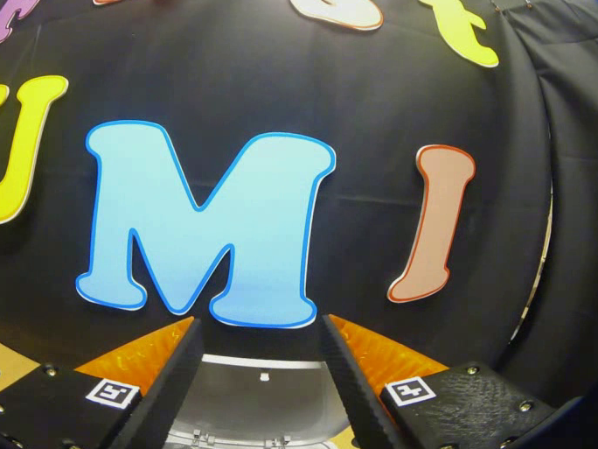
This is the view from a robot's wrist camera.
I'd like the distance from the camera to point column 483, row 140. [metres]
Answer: 0.41 metres
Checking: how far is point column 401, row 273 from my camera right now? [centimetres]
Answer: 41 centimetres
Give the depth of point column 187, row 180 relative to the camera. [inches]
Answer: 12 inches
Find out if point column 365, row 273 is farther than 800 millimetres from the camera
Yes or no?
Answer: No
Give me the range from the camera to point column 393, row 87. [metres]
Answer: 0.36 metres
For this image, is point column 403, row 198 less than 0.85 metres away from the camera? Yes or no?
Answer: Yes
